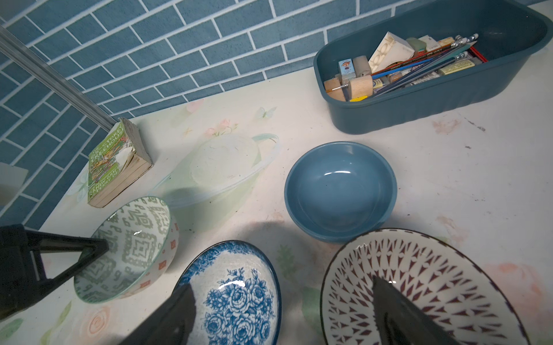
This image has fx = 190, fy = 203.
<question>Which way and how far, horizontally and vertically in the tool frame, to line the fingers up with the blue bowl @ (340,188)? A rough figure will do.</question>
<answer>Right: 8 centimetres, down: 4 centimetres</answer>
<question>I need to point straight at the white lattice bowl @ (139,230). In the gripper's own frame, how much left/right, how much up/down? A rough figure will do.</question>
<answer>Left: 19 centimetres, down: 10 centimetres</answer>
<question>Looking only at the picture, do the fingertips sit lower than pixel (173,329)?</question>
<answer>No</answer>
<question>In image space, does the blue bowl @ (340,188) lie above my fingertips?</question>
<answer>Yes</answer>
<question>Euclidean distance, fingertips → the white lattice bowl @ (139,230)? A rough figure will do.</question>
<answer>26 centimetres</answer>
